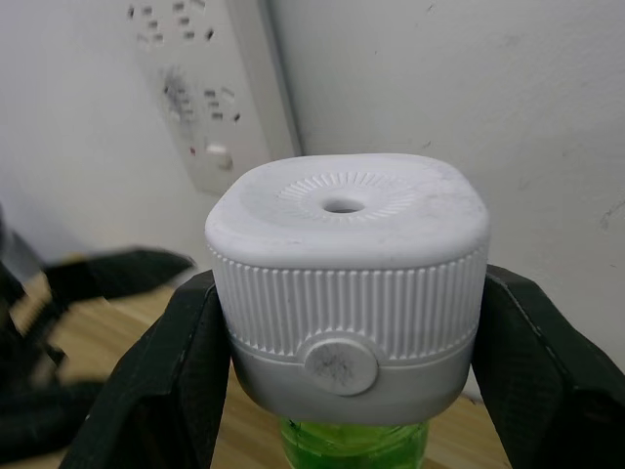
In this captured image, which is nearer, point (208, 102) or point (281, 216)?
point (281, 216)

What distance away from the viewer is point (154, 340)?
0.066 m

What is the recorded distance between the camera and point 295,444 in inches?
3.56

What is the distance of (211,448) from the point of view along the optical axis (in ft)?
0.232

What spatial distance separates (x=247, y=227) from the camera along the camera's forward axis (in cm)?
6.9

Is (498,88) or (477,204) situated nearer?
(477,204)

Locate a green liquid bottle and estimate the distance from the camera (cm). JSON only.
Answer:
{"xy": [354, 443], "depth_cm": 8.1}

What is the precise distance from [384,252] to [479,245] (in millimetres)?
19

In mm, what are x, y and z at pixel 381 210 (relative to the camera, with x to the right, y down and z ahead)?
(13, -5, 74)

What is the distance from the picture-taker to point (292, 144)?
0.223 m

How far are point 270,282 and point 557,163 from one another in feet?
0.553

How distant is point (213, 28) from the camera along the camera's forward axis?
0.613 ft

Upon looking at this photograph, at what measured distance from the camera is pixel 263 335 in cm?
7.0

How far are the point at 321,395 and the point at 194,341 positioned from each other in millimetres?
26

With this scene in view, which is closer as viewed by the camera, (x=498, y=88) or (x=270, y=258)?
(x=270, y=258)

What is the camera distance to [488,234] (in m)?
0.069

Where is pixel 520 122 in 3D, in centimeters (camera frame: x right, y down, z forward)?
(9.6, -5.3, 17.3)

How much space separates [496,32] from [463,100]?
0.103ft
